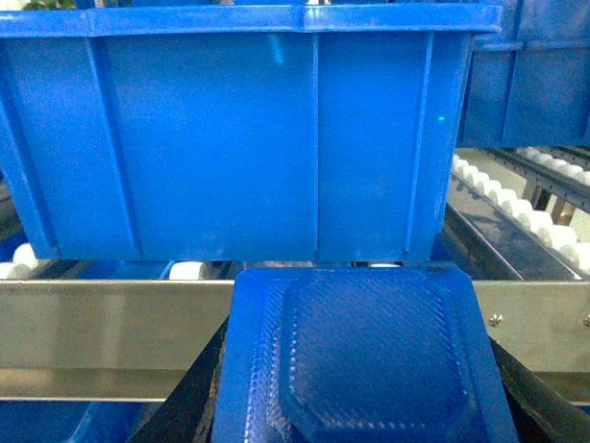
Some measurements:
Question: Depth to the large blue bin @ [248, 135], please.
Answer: Estimated at 24.9 centimetres.

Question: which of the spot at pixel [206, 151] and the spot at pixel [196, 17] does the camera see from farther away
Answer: The farther one is the spot at pixel [206, 151].

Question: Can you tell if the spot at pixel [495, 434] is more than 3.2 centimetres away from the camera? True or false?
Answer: true

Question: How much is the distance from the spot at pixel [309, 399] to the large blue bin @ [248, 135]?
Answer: Roughly 20.9 centimetres.

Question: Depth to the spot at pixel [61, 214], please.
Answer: Depth: 28.6 centimetres.

